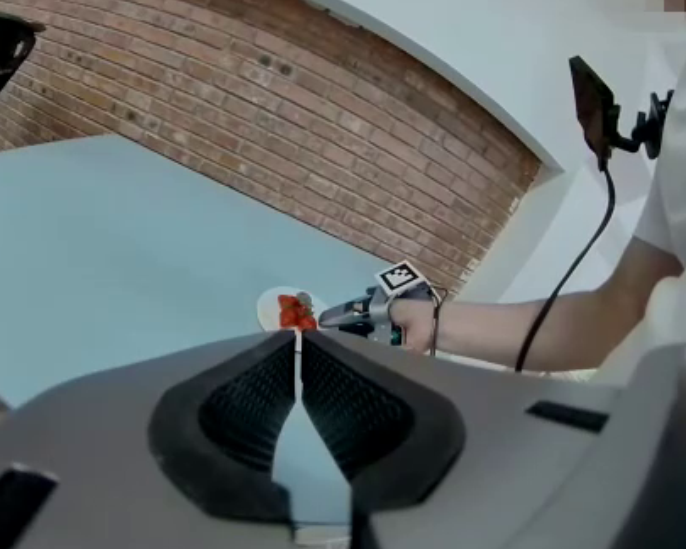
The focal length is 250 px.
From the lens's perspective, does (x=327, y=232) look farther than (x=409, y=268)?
Yes

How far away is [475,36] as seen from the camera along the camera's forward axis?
19.97 inches

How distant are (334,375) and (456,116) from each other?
949mm

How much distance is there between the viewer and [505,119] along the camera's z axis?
692 mm

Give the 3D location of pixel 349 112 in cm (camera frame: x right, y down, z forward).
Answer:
(3.6, -50.0, 69.8)

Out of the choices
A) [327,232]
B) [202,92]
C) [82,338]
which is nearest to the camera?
[82,338]

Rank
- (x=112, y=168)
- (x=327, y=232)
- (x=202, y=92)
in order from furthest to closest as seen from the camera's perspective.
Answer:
(x=327, y=232) > (x=202, y=92) > (x=112, y=168)

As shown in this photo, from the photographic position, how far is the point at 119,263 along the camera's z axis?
31.3 centimetres

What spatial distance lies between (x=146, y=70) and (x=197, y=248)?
0.672m

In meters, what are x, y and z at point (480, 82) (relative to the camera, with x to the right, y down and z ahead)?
(0.430, -0.529, 0.584)

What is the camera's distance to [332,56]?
0.593 metres

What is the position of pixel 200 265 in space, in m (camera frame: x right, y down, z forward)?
(-0.260, -0.008, 0.430)

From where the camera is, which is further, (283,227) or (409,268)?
(283,227)

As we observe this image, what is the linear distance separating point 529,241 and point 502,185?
0.238m

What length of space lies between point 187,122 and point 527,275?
4.397 ft

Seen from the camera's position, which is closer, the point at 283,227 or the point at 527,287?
the point at 283,227

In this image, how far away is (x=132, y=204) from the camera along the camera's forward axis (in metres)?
0.421

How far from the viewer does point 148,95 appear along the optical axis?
54.0 centimetres

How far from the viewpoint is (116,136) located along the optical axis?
0.570 metres

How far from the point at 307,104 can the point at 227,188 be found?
383 millimetres

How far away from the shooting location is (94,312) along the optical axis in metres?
0.240

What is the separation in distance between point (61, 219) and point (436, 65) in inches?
38.67

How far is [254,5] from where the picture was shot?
46.0 cm
